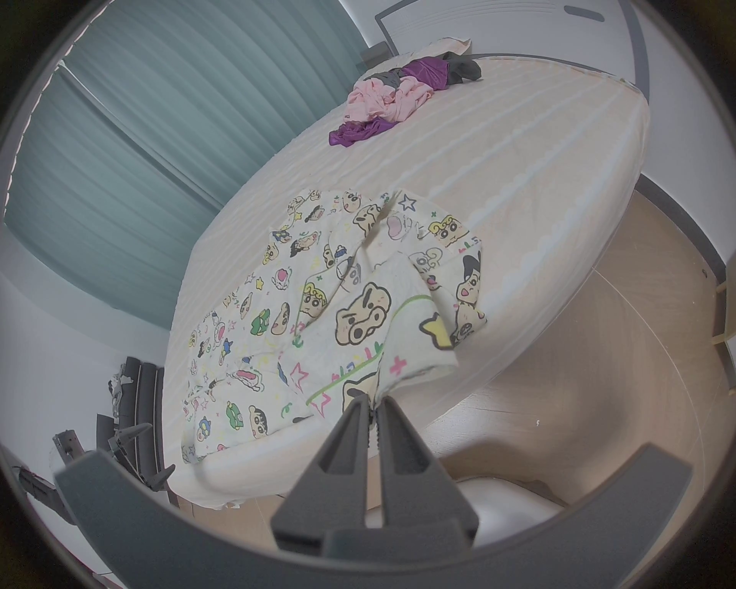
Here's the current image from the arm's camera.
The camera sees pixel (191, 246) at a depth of 137 cm.
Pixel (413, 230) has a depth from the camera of 23 cm.
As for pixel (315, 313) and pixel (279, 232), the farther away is pixel (279, 232).
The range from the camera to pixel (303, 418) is 18 cm.
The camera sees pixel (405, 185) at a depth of 28 cm.
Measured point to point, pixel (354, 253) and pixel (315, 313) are 9 cm apart.
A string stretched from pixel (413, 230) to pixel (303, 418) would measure 25 cm.
